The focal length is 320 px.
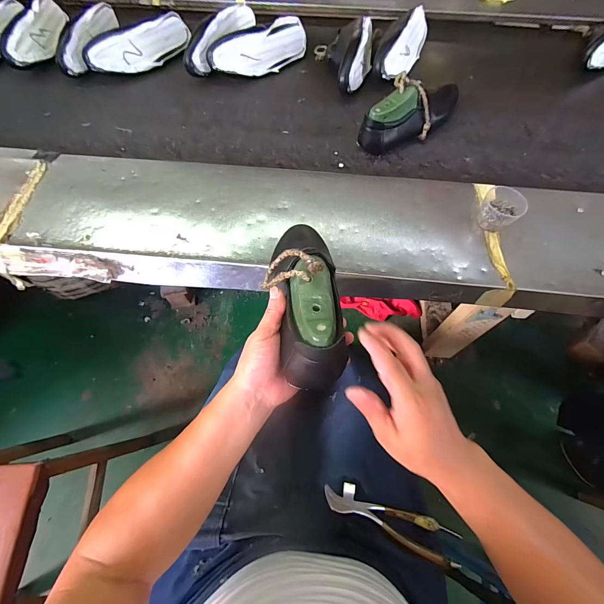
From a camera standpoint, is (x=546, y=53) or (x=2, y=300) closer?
(x=546, y=53)

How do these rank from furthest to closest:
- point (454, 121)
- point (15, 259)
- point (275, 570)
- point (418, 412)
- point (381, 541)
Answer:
point (454, 121) > point (15, 259) > point (381, 541) > point (275, 570) > point (418, 412)

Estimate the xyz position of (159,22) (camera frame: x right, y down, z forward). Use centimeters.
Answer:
(-36.6, -71.7, 81.3)

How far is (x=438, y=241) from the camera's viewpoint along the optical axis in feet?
1.732

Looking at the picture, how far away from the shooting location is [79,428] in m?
1.059

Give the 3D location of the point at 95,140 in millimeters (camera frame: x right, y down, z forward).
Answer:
(-461, -361, 709)

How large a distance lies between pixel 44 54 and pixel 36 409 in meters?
1.059

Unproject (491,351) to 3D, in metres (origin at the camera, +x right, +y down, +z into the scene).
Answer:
(0.680, 0.179, 1.142)

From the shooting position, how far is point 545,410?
3.414 ft

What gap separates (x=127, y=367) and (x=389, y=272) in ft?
3.410

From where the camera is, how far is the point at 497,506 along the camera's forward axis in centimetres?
29.3

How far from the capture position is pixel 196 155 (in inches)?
26.88

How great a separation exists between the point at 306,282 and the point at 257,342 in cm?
8.5

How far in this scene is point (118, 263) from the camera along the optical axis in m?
0.515

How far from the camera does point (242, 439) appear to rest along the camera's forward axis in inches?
13.70

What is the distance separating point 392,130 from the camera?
2.102 ft

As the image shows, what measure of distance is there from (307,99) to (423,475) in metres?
0.809

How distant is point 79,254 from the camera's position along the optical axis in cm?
51.9

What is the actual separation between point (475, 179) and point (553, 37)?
68.5 cm

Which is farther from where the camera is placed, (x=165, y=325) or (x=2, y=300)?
(x=2, y=300)

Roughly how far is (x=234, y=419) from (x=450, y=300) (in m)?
0.384

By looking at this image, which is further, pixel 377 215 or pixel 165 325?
pixel 165 325

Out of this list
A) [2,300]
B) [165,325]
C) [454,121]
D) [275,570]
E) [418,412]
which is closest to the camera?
[418,412]
